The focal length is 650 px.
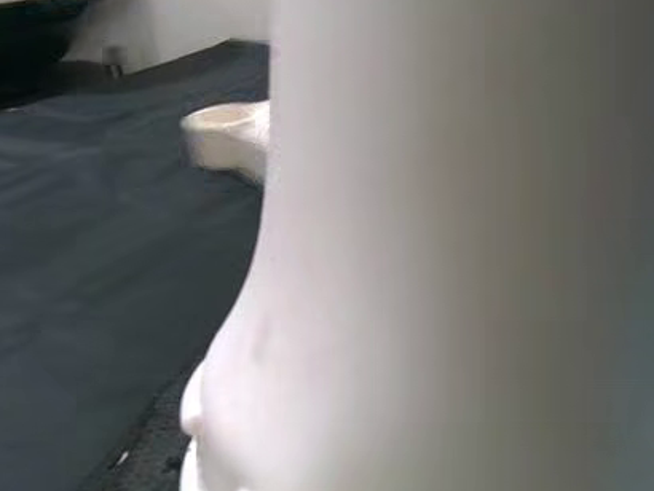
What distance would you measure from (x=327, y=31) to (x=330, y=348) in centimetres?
3.4

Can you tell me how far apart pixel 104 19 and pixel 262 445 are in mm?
983

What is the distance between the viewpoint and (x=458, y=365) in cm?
6.1

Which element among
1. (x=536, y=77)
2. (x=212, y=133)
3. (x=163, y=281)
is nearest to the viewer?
(x=536, y=77)

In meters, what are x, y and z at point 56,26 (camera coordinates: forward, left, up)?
(0.868, 0.338, 0.275)

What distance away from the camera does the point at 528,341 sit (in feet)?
0.198

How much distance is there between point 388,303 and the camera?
0.201 feet

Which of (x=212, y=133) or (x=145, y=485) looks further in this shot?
(x=212, y=133)

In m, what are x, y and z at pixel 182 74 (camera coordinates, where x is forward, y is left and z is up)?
(0.784, 0.165, 0.198)

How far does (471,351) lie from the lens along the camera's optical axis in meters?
0.061

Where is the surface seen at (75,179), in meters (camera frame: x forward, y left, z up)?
(0.521, 0.192, 0.050)

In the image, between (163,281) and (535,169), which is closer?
(535,169)

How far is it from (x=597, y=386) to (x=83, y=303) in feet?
1.125

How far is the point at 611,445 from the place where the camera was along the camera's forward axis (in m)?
0.057

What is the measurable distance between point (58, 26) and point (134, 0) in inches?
5.24

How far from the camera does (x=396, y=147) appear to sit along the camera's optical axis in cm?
6.3

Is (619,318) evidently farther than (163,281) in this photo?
No

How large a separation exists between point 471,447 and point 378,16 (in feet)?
0.137

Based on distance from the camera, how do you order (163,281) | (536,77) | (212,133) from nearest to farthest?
1. (536,77)
2. (163,281)
3. (212,133)

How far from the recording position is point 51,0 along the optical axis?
2.740 ft

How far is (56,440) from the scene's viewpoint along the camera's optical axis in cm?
27.3

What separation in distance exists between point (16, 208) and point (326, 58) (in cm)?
46.4

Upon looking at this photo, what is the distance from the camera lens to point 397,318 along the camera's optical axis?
60 millimetres
